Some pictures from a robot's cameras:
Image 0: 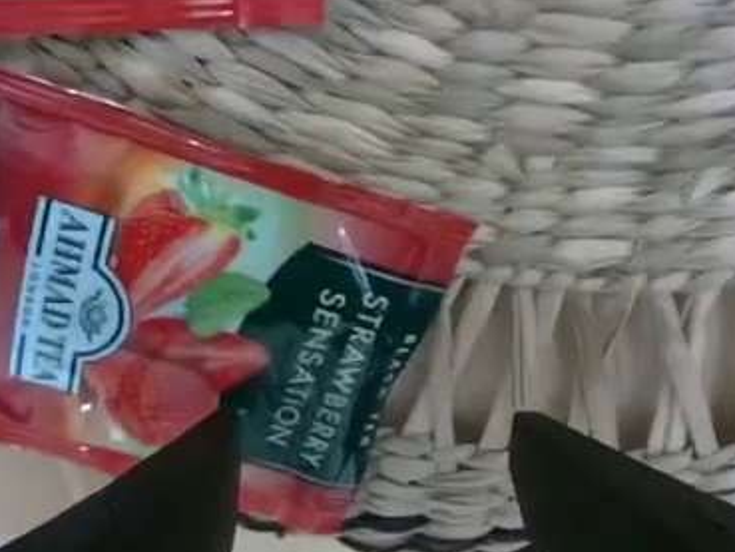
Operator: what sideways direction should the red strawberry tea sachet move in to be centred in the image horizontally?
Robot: right
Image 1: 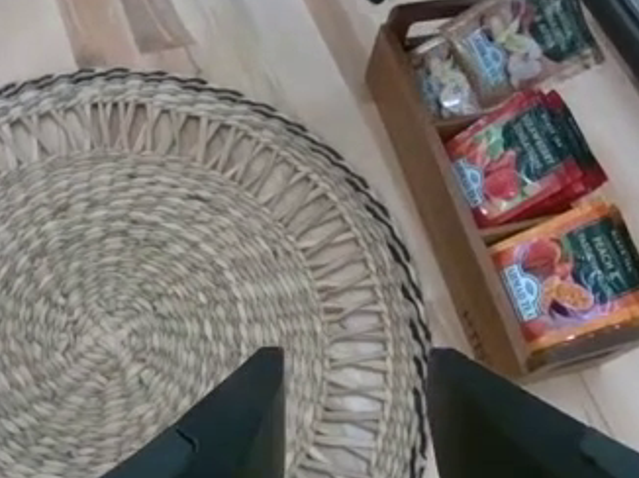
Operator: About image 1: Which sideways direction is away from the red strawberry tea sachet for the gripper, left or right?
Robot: left
